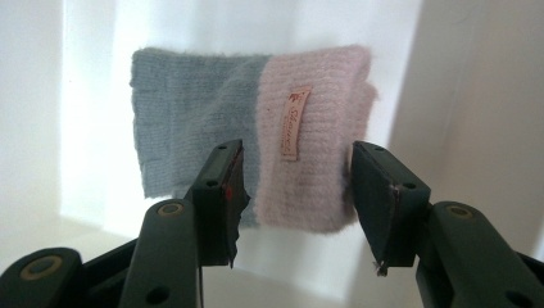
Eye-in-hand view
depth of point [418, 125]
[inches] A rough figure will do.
6 in
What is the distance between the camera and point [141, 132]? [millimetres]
182 mm
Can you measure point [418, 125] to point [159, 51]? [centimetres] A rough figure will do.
17 cm
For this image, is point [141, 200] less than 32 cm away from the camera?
yes
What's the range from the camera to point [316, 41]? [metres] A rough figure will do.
0.16 m
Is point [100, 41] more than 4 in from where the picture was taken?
yes
